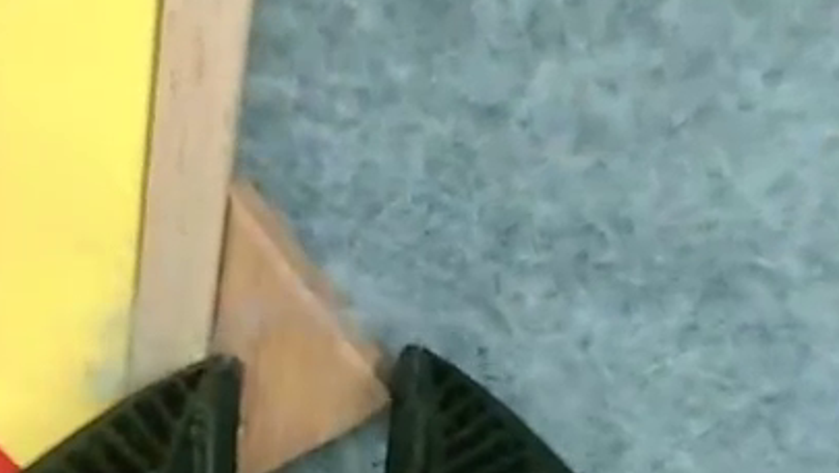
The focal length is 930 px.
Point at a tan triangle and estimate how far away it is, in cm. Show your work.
Location: (282, 347)
Edges: (272, 210), (317, 447)
Size in the image = sqrt((317 - 272)^2 + (447 - 210)^2) = 241 px
Physical size ≈ 3.3 cm
Distance from the camera = focal length * physical size / size in the image = 930 * 3.3 / 241 = 12.7 cm
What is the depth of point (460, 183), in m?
0.116
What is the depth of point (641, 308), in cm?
12.1
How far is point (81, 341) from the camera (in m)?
0.117
